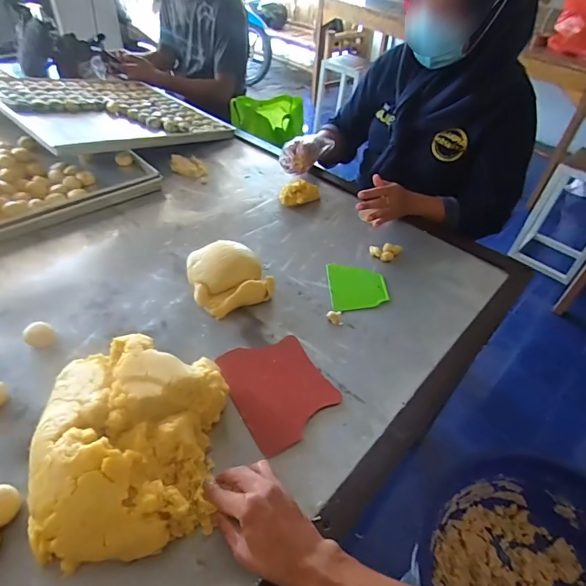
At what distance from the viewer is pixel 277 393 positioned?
557 millimetres

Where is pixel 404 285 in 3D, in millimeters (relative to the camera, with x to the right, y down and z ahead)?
(209, -14, 751)

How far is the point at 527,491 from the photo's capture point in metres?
0.76

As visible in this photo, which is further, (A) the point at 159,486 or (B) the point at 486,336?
(B) the point at 486,336

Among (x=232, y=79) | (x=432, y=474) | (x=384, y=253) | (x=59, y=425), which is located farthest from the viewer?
(x=232, y=79)

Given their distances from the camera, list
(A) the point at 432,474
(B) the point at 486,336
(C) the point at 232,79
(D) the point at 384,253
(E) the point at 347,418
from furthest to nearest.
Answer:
(C) the point at 232,79, (A) the point at 432,474, (D) the point at 384,253, (B) the point at 486,336, (E) the point at 347,418

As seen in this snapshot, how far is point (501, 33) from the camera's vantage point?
777 mm

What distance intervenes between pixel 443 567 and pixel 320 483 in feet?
1.35

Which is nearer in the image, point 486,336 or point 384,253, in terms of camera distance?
point 486,336

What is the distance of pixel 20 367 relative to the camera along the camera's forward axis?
1.865 ft

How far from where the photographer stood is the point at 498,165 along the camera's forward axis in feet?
2.88

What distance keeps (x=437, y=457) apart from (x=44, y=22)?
189.2cm

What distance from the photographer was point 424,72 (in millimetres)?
860

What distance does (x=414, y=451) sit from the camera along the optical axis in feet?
4.03

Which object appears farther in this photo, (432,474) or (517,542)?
(432,474)

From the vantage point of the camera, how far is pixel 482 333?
69.6 centimetres

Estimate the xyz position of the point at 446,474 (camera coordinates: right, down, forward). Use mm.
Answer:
(465, 550, 1215)

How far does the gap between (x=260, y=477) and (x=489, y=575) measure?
0.55 metres

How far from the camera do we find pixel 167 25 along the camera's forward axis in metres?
1.51

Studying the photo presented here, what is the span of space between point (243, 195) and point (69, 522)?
0.71 metres

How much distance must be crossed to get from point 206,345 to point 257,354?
0.08m

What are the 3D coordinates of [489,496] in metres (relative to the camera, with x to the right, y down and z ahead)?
(0.381, 0.395, 0.779)

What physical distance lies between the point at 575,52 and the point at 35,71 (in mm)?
2499
